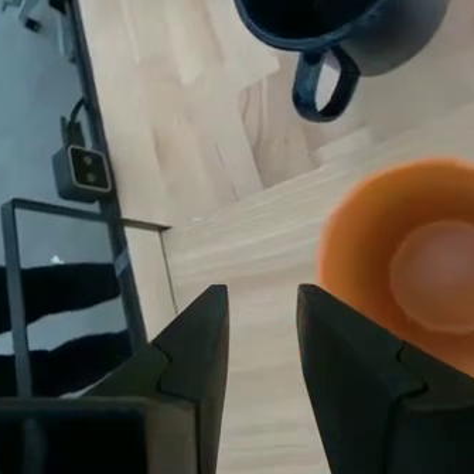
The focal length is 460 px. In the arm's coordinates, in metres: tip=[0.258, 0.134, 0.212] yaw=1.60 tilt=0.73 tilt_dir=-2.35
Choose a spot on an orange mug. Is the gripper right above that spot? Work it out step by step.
Orange mug: pixel (444, 256)
Going straight down, the gripper lands at: (407, 295)
Error right in the image ≈ 0.020 m
Error up in the image ≈ 0.020 m
Image right, in the arm's axes = (cos(yaw), sin(yaw)) = (cos(1.60), sin(1.60)) = (-0.029, 1.000)
Image up, in the arm's axes = (-sin(yaw), cos(yaw)) = (-1.000, -0.029)
Move = error right × image right + error up × image up = 0.020 × (-0.029, 1.000) + 0.020 × (-1.000, -0.029) = (-0.021, 0.019) m
Goal = tip + move = (0.258, 0.134) + (-0.021, 0.019) = (0.237, 0.153) m
Length of the move = √((-0.021)² + 0.019²) = 0.028 m
Lined up (within 0.02 m)? 0.028 ≥ 0.02, so no
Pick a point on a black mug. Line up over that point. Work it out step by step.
Black mug: pixel (362, 29)
Going straight down, the gripper lands at: (407, 295)
Error right in the image ≈ 0.000 m
Error up in the image ≈ 0.119 m
Image right, in the arm's axes = (cos(yaw), sin(yaw)) = (cos(1.60), sin(1.60)) = (-0.029, 1.000)
Image up, in the arm's axes = (-sin(yaw), cos(yaw)) = (-1.000, -0.029)
Move = error right × image right + error up × image up = 0.000 × (-0.029, 1.000) + 0.119 × (-1.000, -0.029) = (-0.119, -0.003) m
Goal = tip + move = (0.258, 0.134) + (-0.119, -0.003) = (0.139, 0.131) m
Length of the move = √((-0.119)² + (-0.003)²) = 0.119 m
Lined up to begin with (within 0.02 m)? 0.119 ≥ 0.02, so no
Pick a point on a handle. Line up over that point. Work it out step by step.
Handle: pixel (311, 58)
Going straight down, the gripper lands at: (407, 295)
Error right in the image ≈ -0.029 m
Error up in the image ≈ 0.118 m
Image right, in the arm's axes = (cos(yaw), sin(yaw)) = (cos(1.60), sin(1.60)) = (-0.029, 1.000)
Image up, in the arm's axes = (-sin(yaw), cos(yaw)) = (-1.000, -0.029)
Move = error right × image right + error up × image up = -0.029 × (-0.029, 1.000) + 0.118 × (-1.000, -0.029) = (-0.117, -0.032) m
Goal = tip + move = (0.258, 0.134) + (-0.117, -0.032) = (0.141, 0.102) m
Length of the move = √((-0.117)² + (-0.032)²) = 0.121 m
Lined up to begin with (within 0.02 m)? 0.121 ≥ 0.02, so no
